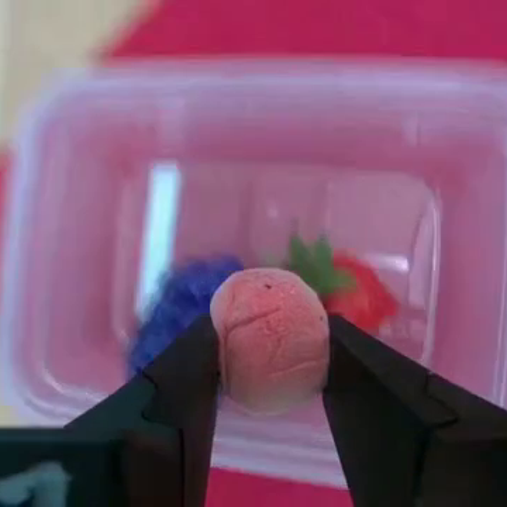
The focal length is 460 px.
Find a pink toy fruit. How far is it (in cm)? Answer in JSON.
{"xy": [269, 338], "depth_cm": 9.0}
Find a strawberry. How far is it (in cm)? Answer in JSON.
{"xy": [351, 288], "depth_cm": 15.4}
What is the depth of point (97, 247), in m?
0.19
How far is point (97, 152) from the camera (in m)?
0.18
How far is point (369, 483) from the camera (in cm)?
7.6
